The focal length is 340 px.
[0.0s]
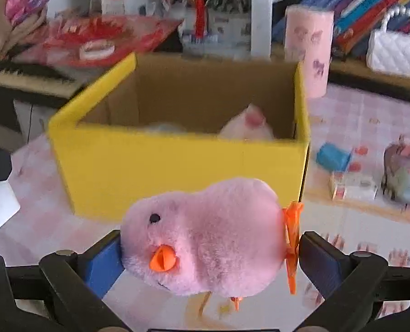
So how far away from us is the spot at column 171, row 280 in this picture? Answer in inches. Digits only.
4.6
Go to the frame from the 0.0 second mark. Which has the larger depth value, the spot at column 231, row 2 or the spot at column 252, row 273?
spot at column 231, row 2
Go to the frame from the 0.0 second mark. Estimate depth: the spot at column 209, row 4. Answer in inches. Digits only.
35.9
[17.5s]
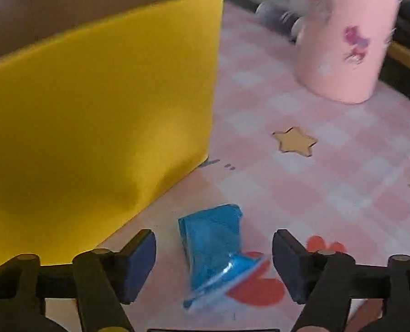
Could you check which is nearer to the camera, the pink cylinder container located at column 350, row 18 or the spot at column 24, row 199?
spot at column 24, row 199
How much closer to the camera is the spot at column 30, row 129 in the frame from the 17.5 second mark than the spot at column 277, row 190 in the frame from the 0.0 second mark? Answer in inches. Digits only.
6.9
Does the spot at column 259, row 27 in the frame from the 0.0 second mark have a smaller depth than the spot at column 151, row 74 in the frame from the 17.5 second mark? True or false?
False.
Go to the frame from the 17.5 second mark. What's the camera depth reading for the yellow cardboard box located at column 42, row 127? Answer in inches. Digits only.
4.6
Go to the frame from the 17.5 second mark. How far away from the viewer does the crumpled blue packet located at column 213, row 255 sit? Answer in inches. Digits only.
6.4
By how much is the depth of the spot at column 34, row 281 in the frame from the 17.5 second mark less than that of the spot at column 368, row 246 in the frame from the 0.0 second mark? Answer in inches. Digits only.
9.6
